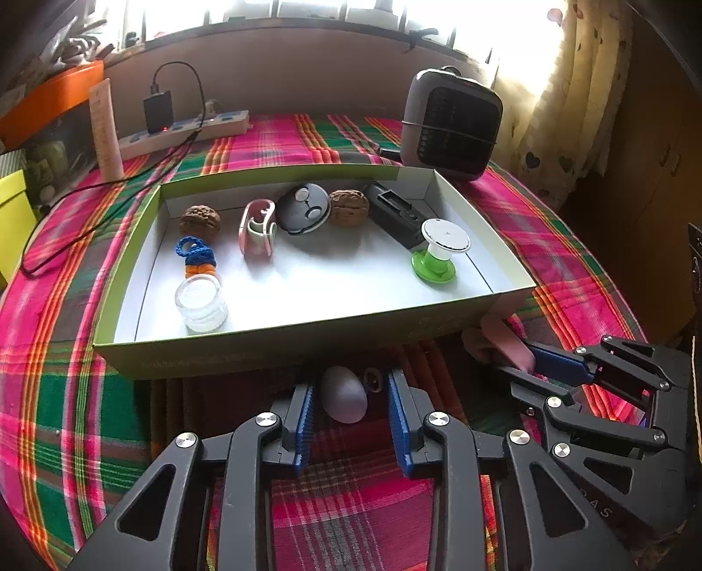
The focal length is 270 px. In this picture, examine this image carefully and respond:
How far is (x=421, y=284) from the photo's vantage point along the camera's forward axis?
0.176 meters

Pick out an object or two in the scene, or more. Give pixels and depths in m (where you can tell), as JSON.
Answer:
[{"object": "small grey heater", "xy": [452, 128], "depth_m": 0.244}, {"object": "green-and-white spool", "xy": [436, 253], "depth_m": 0.167}, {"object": "small ring", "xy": [371, 379]}, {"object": "green-rimmed white box", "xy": [272, 347], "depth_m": 0.108}, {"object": "clear jar", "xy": [201, 303]}]

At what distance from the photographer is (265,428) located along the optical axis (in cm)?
7.3

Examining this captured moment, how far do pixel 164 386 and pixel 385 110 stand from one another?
64.4 centimetres

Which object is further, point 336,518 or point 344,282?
point 344,282

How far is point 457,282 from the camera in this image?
0.182 m

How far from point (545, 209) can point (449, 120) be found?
0.226m

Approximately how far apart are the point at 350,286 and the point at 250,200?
112 millimetres

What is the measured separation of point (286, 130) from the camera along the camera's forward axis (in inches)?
14.01

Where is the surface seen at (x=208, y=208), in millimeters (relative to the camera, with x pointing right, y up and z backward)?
(-99, 62, -162)

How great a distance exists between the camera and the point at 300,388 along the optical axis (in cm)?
9.6

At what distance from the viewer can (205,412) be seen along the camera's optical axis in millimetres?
107

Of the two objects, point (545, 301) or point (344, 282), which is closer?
point (344, 282)

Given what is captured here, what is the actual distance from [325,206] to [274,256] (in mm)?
49

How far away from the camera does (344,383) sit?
10.5cm

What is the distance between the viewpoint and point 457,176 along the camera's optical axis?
0.292 meters

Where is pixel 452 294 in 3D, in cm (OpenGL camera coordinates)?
(6.8, 0.2, -17.4)

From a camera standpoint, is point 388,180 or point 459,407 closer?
point 459,407
